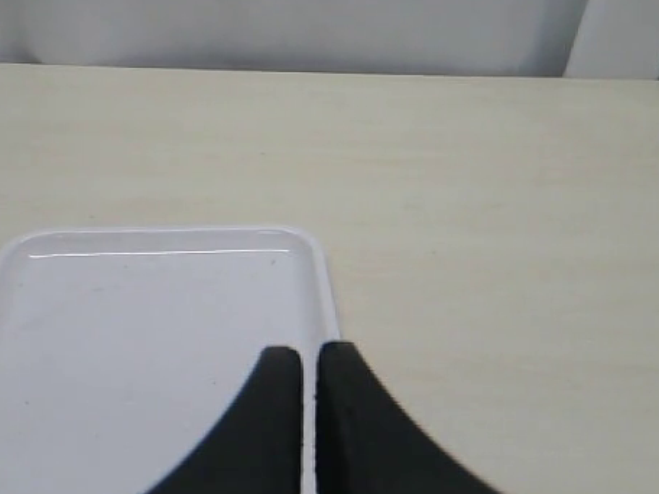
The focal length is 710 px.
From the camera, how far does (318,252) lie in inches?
17.44

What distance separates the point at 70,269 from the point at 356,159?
238 millimetres

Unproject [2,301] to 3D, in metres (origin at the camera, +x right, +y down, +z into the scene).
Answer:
(-0.187, 0.031, 0.399)

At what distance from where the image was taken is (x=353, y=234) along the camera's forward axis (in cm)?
48.0

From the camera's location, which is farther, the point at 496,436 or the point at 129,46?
the point at 129,46

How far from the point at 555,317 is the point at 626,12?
35.7 centimetres

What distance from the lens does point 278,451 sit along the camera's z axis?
0.269 ft

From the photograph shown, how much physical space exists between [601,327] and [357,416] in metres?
0.37

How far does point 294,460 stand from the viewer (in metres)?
0.09

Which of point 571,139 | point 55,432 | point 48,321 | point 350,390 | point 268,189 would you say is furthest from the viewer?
point 571,139

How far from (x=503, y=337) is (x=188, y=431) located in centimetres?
18.3

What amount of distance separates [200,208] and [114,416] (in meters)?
0.18

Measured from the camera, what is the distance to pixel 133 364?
37.1 centimetres

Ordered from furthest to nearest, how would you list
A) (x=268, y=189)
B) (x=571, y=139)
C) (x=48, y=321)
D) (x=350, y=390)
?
(x=571, y=139) > (x=268, y=189) > (x=48, y=321) > (x=350, y=390)

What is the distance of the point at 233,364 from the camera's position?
0.38 meters

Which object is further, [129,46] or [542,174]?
[129,46]

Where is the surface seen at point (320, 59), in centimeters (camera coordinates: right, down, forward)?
(-0.9, -18.5, 70.0)

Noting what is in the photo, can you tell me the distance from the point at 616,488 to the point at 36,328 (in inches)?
11.90

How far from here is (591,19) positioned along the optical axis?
0.66 metres

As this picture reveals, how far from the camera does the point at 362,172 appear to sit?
21.49 inches

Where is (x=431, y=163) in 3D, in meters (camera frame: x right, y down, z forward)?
(0.079, -0.065, 0.562)

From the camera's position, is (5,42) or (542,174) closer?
(542,174)

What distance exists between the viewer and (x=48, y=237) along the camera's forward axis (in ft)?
1.43
